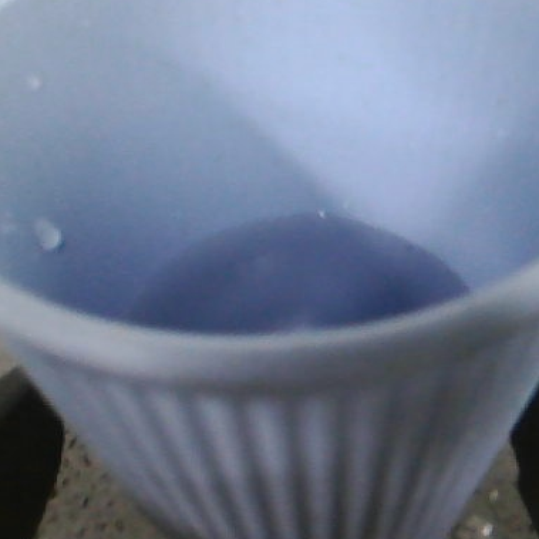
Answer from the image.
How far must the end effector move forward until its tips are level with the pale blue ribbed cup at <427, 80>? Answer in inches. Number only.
0.6
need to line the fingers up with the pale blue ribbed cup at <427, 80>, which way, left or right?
right
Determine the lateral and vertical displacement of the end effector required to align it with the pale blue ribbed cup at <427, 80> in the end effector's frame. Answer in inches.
right 0.8, then up 2.0
